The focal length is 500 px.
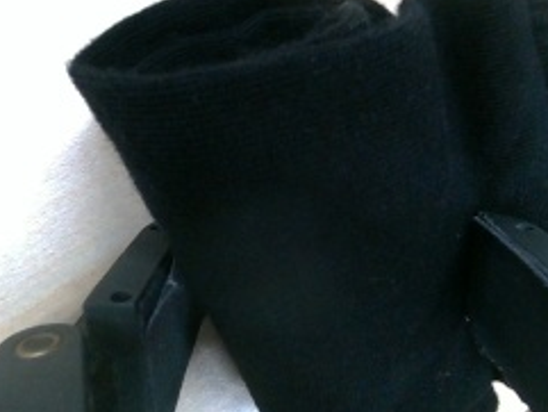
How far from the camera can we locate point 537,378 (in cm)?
7.1

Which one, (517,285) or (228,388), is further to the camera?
(228,388)

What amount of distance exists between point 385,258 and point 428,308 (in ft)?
0.052

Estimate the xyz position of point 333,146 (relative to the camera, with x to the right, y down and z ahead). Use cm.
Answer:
(0.7, -0.7, 5.9)

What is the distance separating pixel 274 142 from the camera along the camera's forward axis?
5.7 centimetres

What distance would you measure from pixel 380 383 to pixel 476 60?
0.179ft

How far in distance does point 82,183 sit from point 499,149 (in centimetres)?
7.9

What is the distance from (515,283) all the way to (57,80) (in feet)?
0.296

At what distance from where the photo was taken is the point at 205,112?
54 mm

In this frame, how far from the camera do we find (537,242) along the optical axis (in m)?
0.076

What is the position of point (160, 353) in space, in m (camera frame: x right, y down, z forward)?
(-0.017, 0.022, 0.072)

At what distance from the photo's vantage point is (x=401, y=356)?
80 mm

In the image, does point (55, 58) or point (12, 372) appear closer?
point (12, 372)

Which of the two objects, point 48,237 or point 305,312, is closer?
point 305,312

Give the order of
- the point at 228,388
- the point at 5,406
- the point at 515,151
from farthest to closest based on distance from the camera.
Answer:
the point at 228,388, the point at 515,151, the point at 5,406

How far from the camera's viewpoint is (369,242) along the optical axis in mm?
68

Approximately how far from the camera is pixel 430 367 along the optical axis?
0.082 meters

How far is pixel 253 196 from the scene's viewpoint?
6.2cm

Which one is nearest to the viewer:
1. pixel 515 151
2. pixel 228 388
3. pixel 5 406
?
pixel 5 406

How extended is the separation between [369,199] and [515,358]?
0.121ft

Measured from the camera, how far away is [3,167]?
9.5cm

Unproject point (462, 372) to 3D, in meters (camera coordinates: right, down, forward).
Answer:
(0.033, 0.029, 0.086)

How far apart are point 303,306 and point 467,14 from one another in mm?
51
